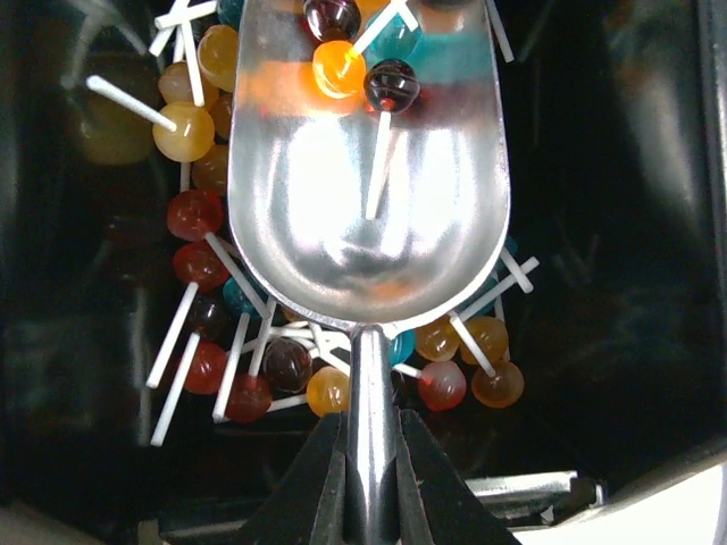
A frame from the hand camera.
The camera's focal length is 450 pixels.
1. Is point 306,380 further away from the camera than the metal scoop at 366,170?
yes
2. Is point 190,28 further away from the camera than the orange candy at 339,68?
yes
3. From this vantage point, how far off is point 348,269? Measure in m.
0.094 metres
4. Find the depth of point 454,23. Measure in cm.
10.0 centimetres
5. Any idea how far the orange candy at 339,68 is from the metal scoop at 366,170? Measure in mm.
24 millimetres
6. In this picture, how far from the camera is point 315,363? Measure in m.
0.138 metres
